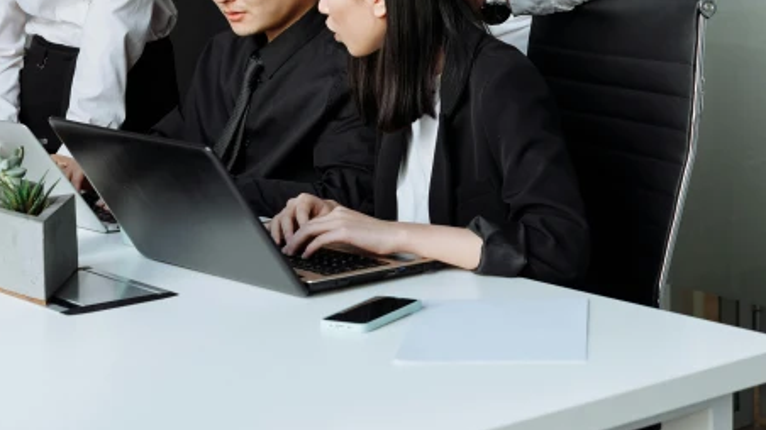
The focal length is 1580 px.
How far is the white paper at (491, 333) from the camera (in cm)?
169.3
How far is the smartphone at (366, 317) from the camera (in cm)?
173.8
